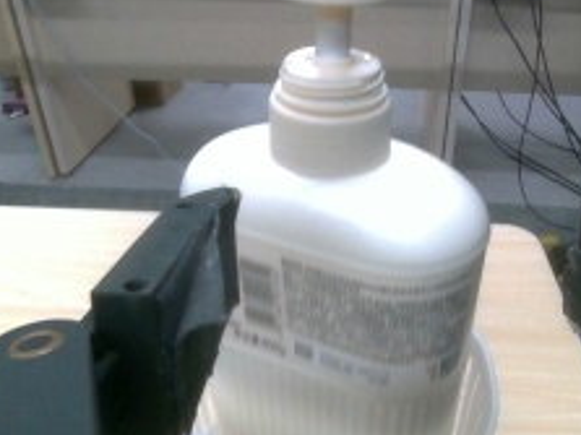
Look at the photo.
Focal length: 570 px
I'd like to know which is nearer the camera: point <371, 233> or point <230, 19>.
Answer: point <371, 233>
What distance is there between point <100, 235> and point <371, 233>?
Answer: roughly 0.351m
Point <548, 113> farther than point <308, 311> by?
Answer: roughly 1.416m
